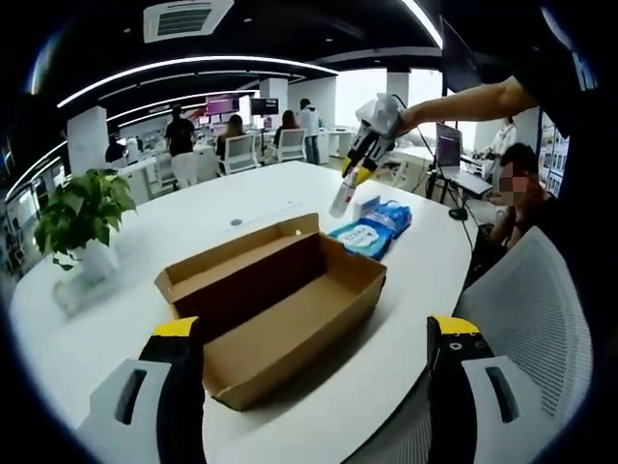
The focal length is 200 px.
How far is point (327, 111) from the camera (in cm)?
544.0
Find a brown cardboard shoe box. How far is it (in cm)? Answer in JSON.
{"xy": [280, 292], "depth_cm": 35.7}
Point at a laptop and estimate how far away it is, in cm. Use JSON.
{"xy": [449, 137], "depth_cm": 81.4}
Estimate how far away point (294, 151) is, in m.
3.155
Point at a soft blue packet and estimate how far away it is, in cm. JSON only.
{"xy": [368, 236], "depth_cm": 47.3}
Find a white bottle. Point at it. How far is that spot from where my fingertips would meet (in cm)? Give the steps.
Where the fingertips would meet: at (312, 308), depth ≈ 12.4 cm
White bottle: at (344, 195), depth ≈ 43.8 cm
Forward = object depth − fingertip depth = 43.8 − 12.4 = 31.4 cm
Right of the fingertips ≈ 6.3 cm
Down from the fingertips ≈ -12.4 cm
Distance = √(forward² + right² + down²) = √(31.4² + 6.3² + (-12.4)²) = 34.3 cm
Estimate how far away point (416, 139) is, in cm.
394.5
